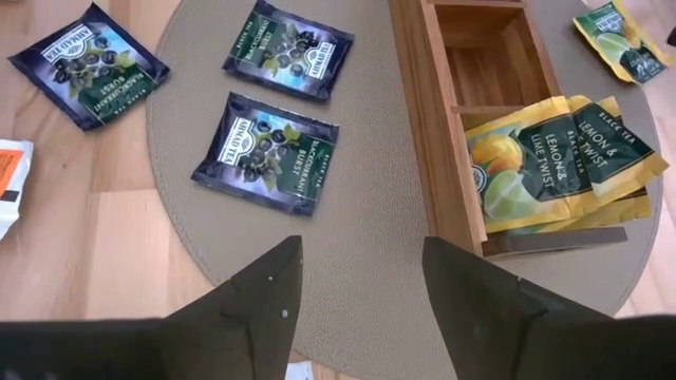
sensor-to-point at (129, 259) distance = 0.193 metres
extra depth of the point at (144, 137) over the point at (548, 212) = 0.038 metres
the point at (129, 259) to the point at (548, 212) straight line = 0.229 metres
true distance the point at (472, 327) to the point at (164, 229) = 0.180 metres
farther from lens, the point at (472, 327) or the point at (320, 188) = the point at (320, 188)
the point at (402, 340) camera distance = 0.199 metres
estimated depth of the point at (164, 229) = 0.200 metres
